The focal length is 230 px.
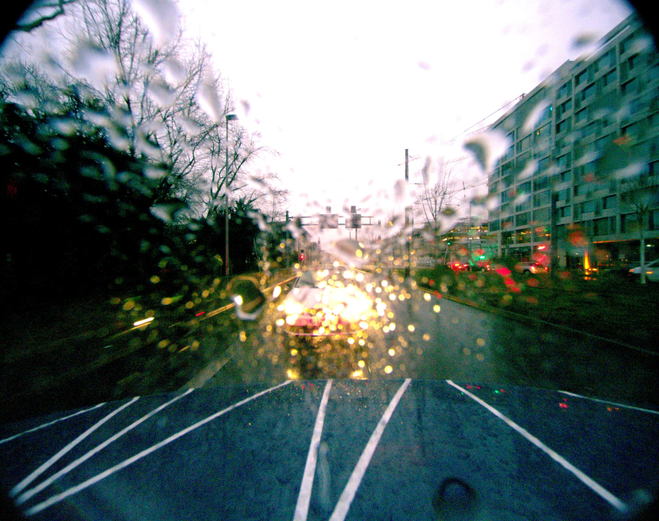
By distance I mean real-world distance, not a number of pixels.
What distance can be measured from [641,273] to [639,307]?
9.83m

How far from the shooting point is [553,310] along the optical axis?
6.64 meters

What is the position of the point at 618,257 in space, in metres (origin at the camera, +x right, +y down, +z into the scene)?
(31.25, -0.58, 25.17)

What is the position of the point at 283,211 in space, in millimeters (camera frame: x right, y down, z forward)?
(-5956, -6597, 29406)

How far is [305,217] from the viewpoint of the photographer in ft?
90.8

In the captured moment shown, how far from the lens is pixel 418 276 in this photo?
21321 millimetres

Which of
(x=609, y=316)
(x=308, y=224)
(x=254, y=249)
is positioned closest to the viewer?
(x=609, y=316)

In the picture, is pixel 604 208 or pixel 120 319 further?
pixel 604 208

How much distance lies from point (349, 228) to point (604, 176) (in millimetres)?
36578

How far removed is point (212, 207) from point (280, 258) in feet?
33.4

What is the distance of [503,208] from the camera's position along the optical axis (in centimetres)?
5373

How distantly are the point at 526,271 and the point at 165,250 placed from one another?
2970 cm

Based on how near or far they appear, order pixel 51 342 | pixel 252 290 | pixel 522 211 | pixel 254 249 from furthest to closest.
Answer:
pixel 522 211 → pixel 254 249 → pixel 252 290 → pixel 51 342

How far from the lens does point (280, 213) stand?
29468 millimetres

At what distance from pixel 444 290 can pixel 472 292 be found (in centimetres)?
113

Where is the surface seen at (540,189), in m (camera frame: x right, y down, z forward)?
(40.19, -14.16, 44.37)

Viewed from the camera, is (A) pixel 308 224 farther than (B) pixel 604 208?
No

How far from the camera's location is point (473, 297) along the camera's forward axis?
8.92 metres

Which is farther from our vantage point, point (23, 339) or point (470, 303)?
point (470, 303)

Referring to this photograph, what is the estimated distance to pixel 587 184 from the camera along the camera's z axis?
34.1m

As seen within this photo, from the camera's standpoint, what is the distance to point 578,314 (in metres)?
6.24

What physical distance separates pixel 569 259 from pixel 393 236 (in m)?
37.7

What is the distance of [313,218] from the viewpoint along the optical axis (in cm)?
2762
